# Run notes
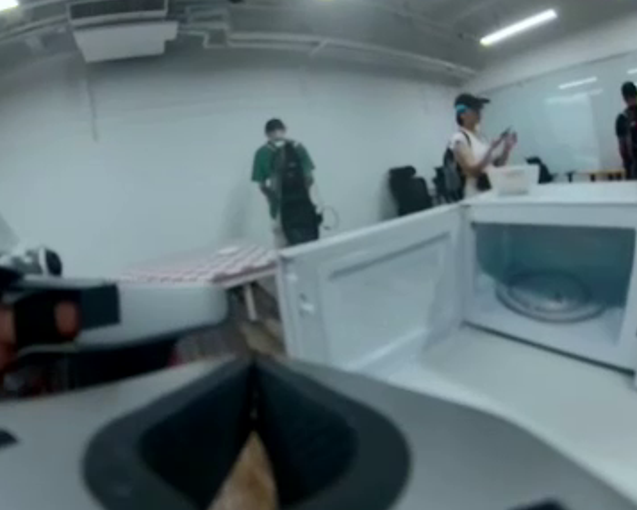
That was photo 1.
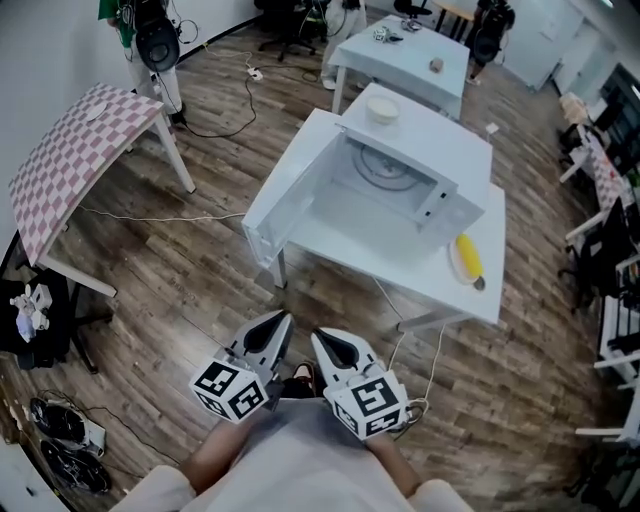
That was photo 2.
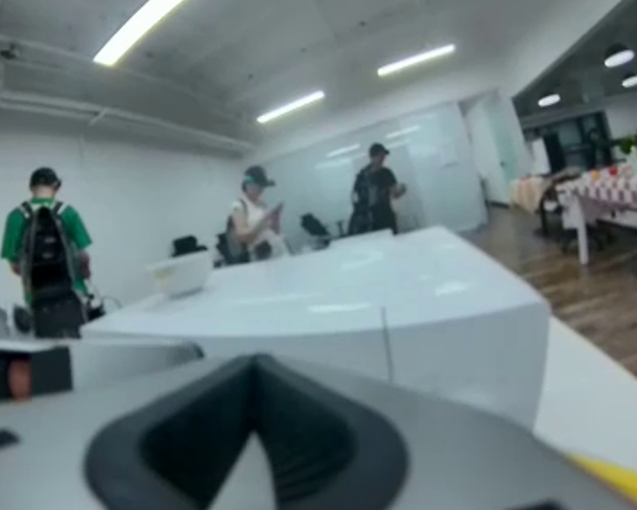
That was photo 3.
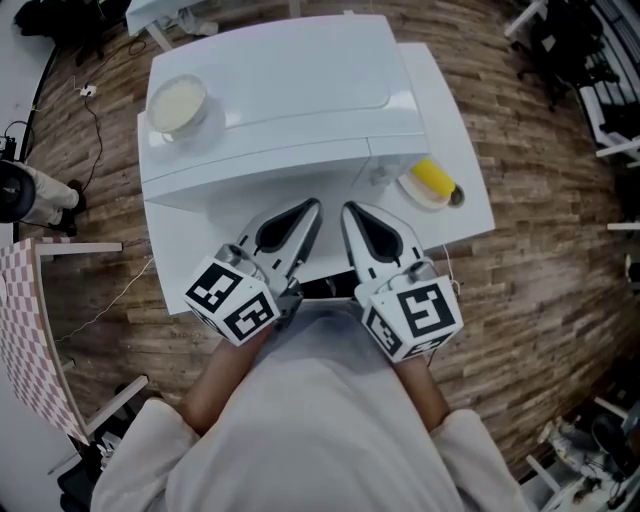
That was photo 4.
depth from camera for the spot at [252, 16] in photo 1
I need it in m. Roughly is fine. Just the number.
2.5
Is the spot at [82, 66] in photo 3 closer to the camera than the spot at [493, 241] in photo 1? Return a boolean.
false
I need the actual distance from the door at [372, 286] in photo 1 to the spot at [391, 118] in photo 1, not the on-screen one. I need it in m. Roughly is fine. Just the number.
4.3
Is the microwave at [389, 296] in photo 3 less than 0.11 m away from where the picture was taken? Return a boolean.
false
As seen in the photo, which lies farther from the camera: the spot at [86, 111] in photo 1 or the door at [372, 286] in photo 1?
spot at [86, 111] in photo 1
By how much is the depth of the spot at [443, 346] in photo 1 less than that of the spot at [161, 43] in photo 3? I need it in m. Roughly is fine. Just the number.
2.0
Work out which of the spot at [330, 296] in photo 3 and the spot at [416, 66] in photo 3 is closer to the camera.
spot at [330, 296] in photo 3
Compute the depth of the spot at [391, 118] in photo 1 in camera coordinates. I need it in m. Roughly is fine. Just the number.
4.0
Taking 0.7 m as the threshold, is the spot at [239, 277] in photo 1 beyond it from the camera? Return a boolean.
true
